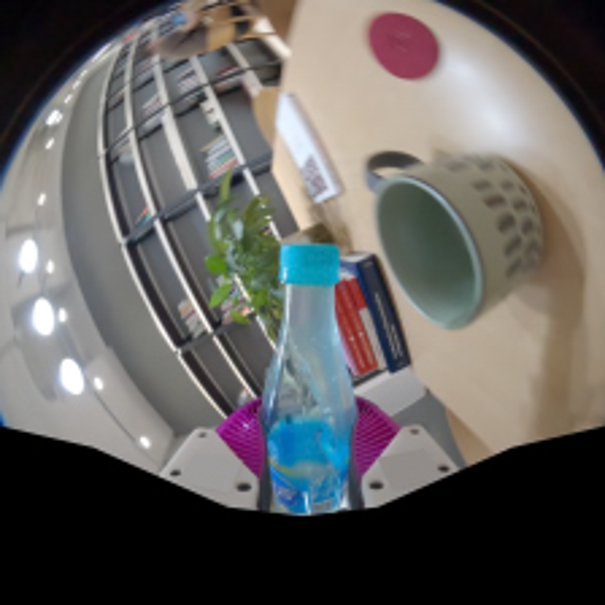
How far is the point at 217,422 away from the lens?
2.411 m

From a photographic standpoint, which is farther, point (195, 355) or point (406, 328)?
point (195, 355)

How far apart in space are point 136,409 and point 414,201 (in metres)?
2.970

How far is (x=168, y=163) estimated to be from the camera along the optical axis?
5.429 ft

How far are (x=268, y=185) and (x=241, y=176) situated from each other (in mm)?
255

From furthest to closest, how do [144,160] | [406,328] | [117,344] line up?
[117,344] → [144,160] → [406,328]

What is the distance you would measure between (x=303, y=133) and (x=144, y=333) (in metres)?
2.447

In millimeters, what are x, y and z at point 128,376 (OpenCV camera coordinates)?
(-2066, 885, 2088)

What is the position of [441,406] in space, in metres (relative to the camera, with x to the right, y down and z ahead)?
(1.464, 1.112, 2.003)

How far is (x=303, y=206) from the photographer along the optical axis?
74.6cm

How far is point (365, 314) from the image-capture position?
440mm

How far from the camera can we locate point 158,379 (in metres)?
2.175

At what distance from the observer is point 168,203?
176.0 centimetres

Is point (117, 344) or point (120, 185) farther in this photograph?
point (117, 344)

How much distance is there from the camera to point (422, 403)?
2176 millimetres

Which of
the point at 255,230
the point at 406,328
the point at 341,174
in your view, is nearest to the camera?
the point at 341,174

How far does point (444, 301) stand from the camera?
0.475 feet

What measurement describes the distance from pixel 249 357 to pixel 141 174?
2.005m

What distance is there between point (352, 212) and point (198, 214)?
1.885 m

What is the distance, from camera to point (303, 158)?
0.434m

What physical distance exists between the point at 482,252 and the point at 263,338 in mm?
2207

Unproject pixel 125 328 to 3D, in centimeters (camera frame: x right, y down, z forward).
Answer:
(-191.2, 28.5, 198.3)

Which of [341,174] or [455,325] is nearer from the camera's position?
[455,325]
